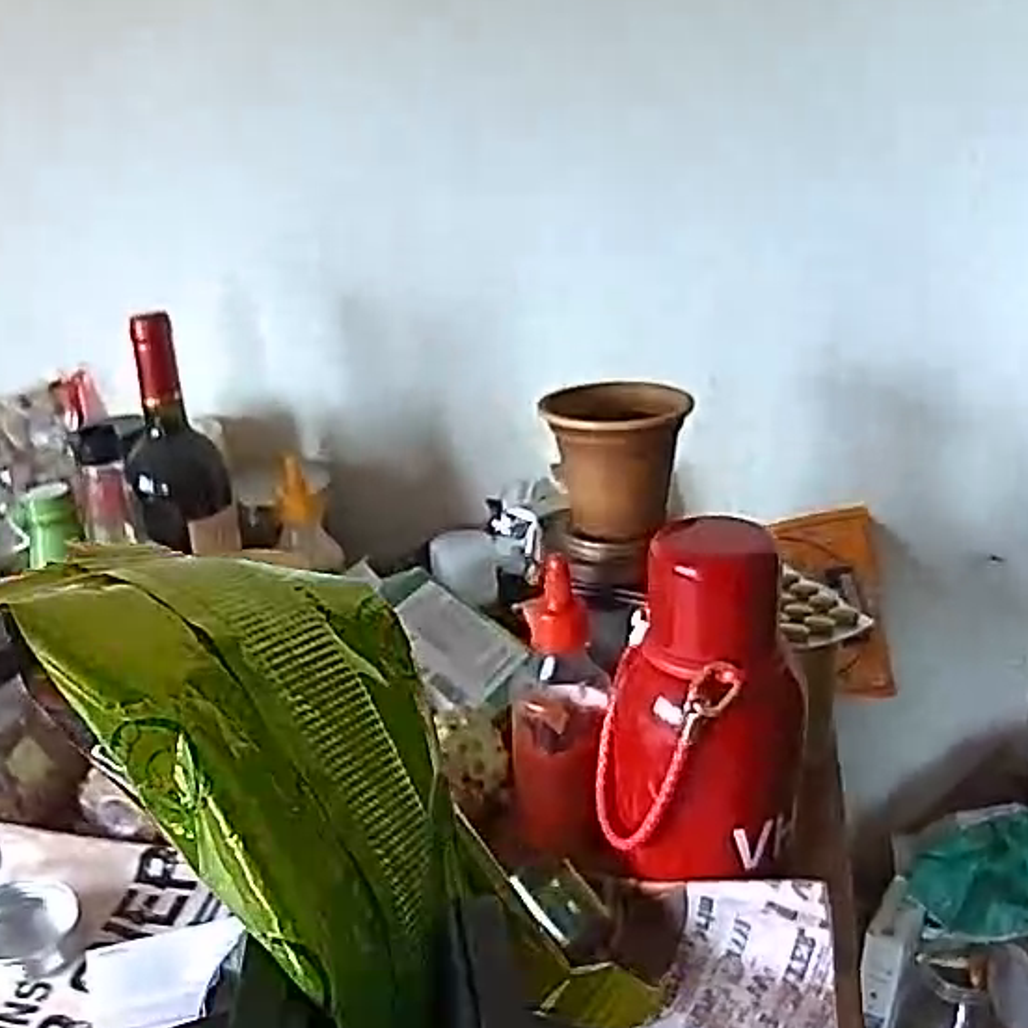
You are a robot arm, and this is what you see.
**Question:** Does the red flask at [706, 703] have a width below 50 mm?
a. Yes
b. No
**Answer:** b.

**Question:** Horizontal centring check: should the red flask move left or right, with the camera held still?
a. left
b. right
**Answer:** a.

